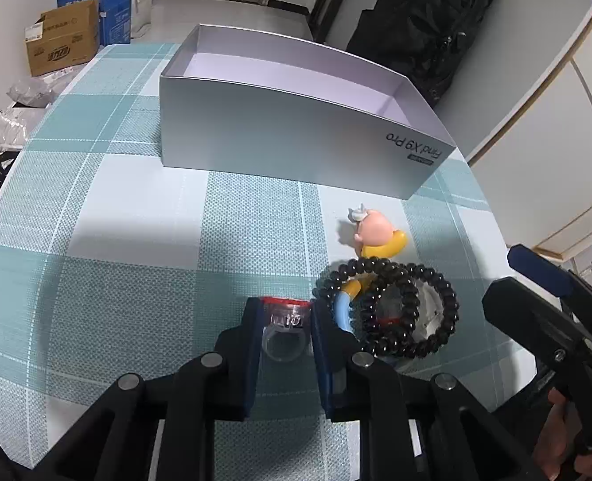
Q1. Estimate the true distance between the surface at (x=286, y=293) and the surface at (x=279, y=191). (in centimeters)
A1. It comes to 6.6cm.

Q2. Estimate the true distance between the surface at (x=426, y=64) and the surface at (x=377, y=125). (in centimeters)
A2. It comes to 40.6cm.

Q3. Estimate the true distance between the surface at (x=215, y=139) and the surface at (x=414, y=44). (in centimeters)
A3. It comes to 45.3cm.

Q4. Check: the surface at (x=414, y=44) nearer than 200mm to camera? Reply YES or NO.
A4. NO

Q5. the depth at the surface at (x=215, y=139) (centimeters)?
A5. It's about 13.8cm away.

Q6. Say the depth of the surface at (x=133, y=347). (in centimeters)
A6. Maybe 9.9cm.

